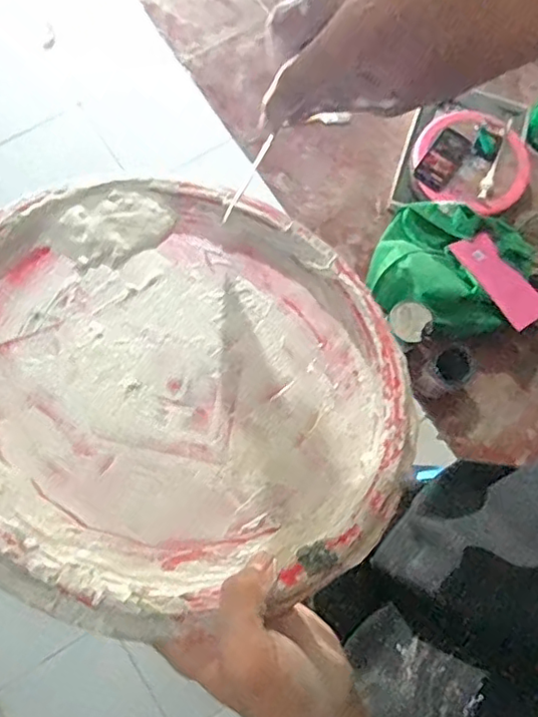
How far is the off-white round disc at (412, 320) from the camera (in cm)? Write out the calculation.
Opposite edges: (387, 319), (432, 319)
True size ~ 11.0 cm
Apparent size = 432 - 387 = 45 px
Focal length ~ 590 px
Depth = focal length * true size / apparent size = 590 * 11.0 / 45 = 144.2 cm
